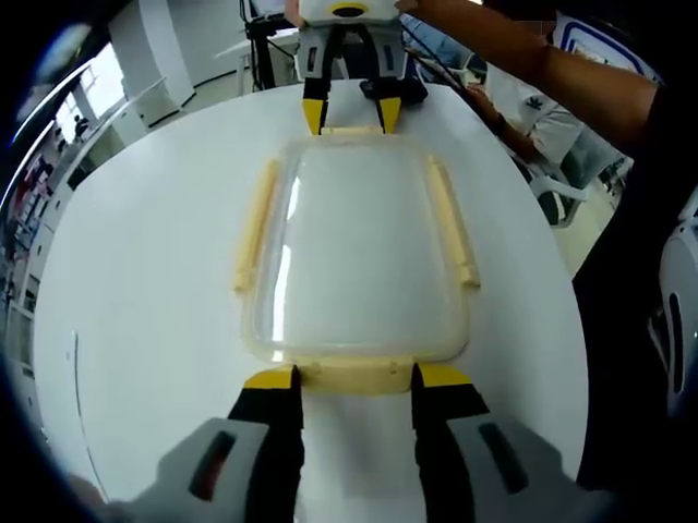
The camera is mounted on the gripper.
1. The point at (476,244) is how far from the camera? (Unit: cm) Answer in JSON.
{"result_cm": 15.7}
2. Looking at this photo, what's the depth of the point at (313,174)? (Unit: cm) Answer in JSON.
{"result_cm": 18.9}
3. What's the camera's distance to the point at (388,151)? (Unit: cm) Answer in JSON.
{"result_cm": 20.4}
4. The point at (498,379) and the point at (313,174): distance? (Unit: cm) Answer in JSON.
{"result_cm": 21.5}
5. How far away does the point at (185,307) sit from the point where this was shot? (Unit: cm) Answer in JSON.
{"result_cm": 13.7}
6. From the point at (388,151), how far is the point at (476,244)? (Unit: cm) Answer in JSON.
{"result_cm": 12.0}
7. What's the range from the camera to the point at (498,379)? (Unit: cm) Answer in JSON.
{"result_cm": 11.3}
